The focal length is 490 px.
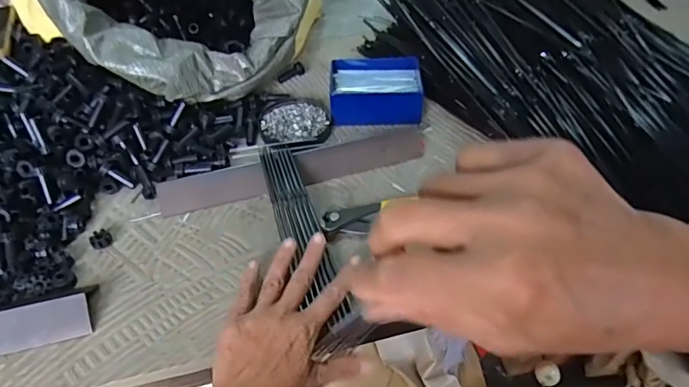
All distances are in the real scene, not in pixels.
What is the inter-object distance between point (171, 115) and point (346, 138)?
0.667 ft

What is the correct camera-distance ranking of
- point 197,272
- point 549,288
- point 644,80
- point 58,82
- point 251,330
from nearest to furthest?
point 549,288 < point 251,330 < point 197,272 < point 644,80 < point 58,82

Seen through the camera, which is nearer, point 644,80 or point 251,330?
point 251,330

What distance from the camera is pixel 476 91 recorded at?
1.853 ft

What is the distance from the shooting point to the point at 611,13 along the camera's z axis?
1.855ft

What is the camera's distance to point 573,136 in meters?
0.51

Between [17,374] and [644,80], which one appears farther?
[644,80]

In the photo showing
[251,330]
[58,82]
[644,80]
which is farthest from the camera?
[58,82]

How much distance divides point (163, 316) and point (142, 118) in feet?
0.79

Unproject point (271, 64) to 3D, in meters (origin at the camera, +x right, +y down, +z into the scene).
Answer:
(-0.089, -0.158, 0.607)

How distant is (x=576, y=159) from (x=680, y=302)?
6.3 cm

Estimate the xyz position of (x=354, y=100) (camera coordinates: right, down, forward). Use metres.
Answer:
(0.012, -0.110, 0.585)

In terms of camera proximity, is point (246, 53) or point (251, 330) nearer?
point (251, 330)

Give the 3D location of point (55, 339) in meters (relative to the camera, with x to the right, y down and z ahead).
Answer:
(-0.240, 0.121, 0.412)

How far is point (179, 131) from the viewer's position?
22.06 inches

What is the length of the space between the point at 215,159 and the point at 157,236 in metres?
0.11

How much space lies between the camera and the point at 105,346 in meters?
0.41

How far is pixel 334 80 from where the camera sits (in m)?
0.62

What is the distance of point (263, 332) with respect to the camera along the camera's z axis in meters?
0.38

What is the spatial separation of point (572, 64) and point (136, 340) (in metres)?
0.51

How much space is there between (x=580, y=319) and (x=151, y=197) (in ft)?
1.50

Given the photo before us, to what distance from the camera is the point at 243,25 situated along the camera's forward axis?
0.69 meters

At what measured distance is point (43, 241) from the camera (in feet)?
1.55
